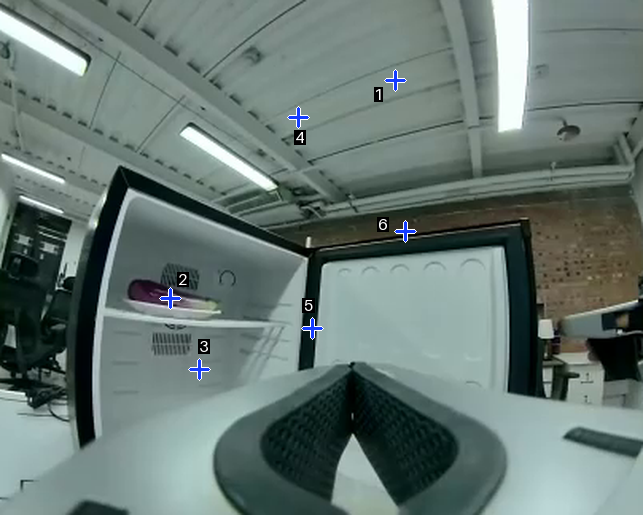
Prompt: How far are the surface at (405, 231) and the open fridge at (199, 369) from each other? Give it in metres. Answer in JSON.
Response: {"result_m": 2.97}

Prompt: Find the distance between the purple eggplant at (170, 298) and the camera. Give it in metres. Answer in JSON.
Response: {"result_m": 0.37}

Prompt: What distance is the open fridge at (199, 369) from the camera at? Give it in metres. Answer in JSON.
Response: {"result_m": 0.52}

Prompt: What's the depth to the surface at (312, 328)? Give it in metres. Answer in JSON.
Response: {"result_m": 0.49}

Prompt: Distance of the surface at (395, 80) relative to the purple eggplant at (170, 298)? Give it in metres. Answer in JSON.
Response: {"result_m": 2.12}

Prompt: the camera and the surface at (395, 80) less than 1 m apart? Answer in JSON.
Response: {"result": false}

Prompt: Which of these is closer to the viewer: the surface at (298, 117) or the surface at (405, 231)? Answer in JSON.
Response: {"result": "surface at (298, 117)"}

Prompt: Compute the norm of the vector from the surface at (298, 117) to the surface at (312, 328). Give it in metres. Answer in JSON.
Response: {"result_m": 2.31}

